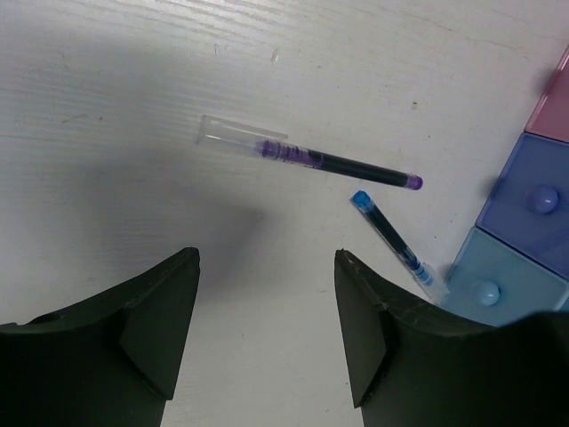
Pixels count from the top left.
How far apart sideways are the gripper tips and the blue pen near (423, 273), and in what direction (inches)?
4.6 in to the right.
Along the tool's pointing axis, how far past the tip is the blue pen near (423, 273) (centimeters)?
Estimated 5.4 cm.
